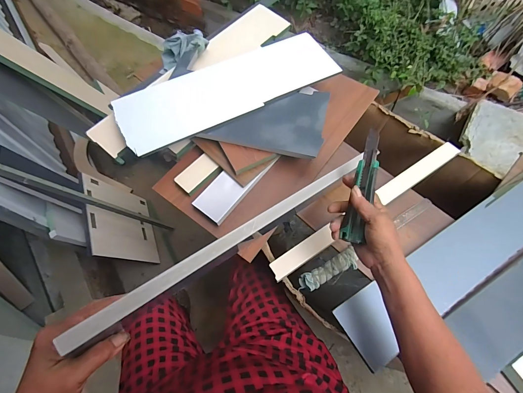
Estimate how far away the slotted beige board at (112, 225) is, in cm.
96.7
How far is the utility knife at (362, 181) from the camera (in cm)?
40.7
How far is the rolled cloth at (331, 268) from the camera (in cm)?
50.2
